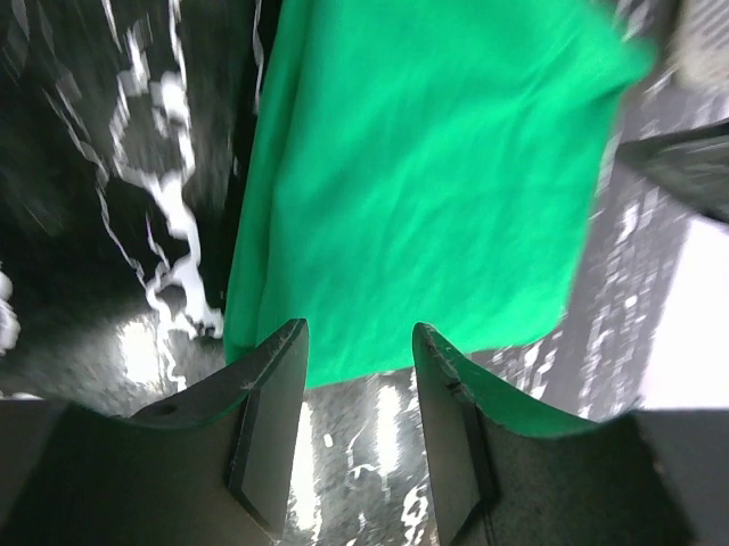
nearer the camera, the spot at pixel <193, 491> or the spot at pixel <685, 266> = spot at pixel <193, 491>
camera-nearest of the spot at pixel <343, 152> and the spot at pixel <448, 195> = spot at pixel <343, 152>
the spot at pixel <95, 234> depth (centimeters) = 13.0
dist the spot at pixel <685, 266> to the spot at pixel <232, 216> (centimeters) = 73.6
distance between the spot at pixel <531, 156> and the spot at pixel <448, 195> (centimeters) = 6.8
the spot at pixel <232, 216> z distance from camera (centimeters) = 15.8
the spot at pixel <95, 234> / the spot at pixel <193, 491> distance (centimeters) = 10.1
